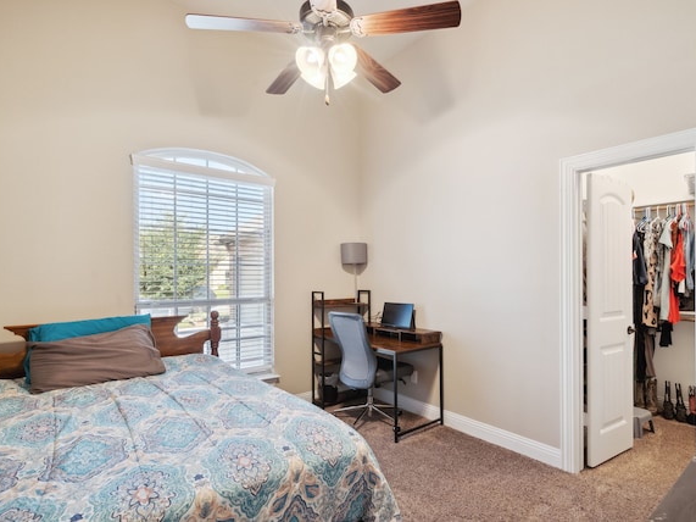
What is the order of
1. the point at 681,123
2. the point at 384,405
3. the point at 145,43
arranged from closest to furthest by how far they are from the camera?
the point at 681,123 → the point at 145,43 → the point at 384,405

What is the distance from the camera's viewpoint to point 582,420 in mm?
2486

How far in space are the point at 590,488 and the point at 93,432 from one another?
2663mm

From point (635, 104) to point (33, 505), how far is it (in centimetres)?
316

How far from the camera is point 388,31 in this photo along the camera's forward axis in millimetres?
2053

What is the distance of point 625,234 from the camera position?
283 cm

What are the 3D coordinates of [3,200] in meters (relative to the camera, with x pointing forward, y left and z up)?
(2.58, 2.22, 0.39)

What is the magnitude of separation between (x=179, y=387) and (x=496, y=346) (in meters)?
2.22

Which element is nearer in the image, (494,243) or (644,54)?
(644,54)

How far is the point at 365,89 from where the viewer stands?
13.7ft

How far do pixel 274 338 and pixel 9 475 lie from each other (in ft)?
8.19

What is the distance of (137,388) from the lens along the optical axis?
2113 millimetres

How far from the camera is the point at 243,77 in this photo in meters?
3.54

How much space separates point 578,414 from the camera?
247 cm

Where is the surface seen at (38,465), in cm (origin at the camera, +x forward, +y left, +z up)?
(127, 98, -65)

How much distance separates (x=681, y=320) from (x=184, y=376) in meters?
4.11

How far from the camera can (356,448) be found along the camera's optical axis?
150 cm

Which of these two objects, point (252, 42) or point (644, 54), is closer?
point (644, 54)

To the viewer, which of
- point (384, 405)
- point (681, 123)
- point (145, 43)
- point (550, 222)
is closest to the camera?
point (681, 123)

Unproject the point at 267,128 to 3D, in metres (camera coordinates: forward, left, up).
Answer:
(3.68, 0.76, 1.26)

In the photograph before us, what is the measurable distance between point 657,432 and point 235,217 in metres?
4.03

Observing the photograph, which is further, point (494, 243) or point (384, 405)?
point (384, 405)

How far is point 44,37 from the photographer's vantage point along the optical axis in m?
2.72
